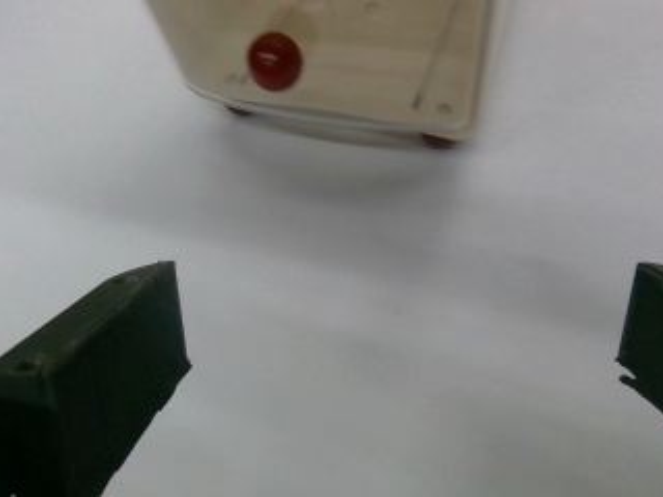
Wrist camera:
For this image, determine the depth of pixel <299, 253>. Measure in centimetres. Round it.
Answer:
17
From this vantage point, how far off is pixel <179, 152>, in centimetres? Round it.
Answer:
21
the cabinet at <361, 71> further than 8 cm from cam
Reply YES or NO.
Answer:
YES.
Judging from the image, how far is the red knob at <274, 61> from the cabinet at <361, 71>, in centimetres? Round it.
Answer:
4
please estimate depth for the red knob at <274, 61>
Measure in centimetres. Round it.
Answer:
18
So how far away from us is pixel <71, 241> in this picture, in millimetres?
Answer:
191
